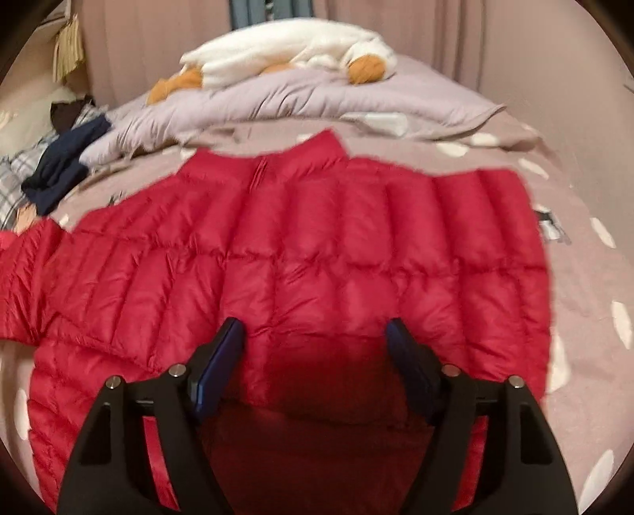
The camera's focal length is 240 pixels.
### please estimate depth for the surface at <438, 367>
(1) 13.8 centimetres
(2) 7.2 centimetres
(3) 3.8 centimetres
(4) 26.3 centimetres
(2) 7.2 centimetres

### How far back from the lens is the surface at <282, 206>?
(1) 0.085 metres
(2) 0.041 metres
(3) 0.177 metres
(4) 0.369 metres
(3) 0.177 metres

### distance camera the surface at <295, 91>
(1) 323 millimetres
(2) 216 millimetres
(1) 323 millimetres

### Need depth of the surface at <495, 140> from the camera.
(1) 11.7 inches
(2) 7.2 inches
(1) 11.7 inches

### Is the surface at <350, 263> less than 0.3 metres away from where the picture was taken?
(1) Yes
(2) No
(1) Yes

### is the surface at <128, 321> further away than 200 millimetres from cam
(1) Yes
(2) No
(2) No

